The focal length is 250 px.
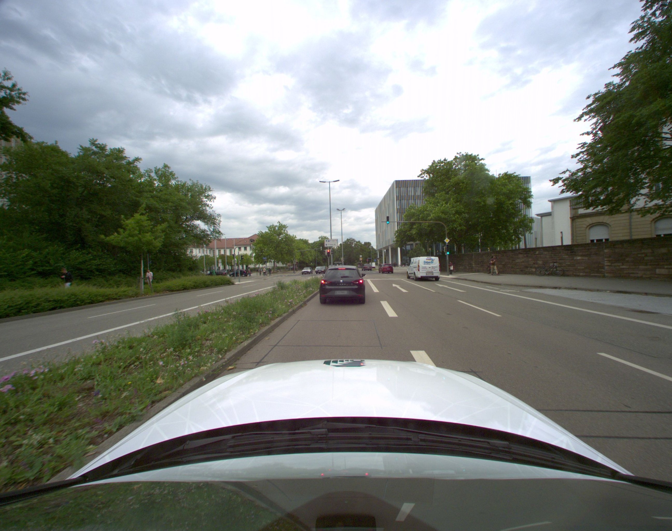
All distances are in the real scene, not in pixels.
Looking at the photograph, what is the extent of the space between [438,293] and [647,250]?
12.2m

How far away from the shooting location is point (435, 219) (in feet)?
93.7

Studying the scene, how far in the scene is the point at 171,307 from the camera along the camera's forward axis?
10558 millimetres

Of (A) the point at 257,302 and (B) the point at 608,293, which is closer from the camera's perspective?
(A) the point at 257,302

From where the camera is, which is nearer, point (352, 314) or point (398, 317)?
point (398, 317)

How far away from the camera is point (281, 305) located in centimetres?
779

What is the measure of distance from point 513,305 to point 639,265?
1176 cm

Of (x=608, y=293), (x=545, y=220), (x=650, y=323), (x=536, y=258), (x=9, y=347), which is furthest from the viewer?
(x=545, y=220)

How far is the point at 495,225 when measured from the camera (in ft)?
114

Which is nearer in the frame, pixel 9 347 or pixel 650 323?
pixel 9 347

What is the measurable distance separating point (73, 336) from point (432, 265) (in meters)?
19.3

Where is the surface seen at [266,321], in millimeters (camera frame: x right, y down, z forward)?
(-1772, 1350, 5999)

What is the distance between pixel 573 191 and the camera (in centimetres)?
1441

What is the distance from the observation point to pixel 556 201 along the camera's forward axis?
50803 millimetres

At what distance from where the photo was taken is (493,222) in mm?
32892

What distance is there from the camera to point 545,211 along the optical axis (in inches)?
2275

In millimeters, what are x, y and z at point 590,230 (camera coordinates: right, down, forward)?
(28771, -3770, 28894)

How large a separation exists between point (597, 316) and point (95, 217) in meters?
28.2

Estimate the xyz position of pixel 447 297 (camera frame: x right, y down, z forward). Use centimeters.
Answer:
(465, 142, 1093)

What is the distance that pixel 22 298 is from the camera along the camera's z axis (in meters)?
9.84

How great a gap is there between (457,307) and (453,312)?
904 millimetres

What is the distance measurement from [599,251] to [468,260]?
14.0 m

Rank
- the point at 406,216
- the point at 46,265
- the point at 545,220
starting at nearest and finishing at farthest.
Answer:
the point at 46,265 → the point at 406,216 → the point at 545,220
